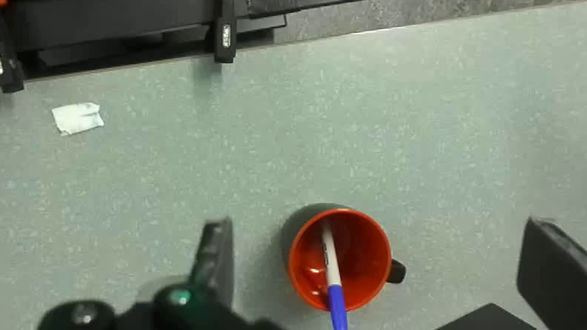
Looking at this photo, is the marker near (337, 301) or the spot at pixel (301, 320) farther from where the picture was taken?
the spot at pixel (301, 320)
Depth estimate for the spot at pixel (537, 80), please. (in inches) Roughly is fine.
~23 inches
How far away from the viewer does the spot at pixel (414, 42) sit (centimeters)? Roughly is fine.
~55 centimeters
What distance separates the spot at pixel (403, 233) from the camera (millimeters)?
~566 millimeters
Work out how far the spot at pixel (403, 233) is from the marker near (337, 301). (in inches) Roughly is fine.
~6 inches
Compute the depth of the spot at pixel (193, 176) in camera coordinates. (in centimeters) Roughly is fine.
~52 centimeters
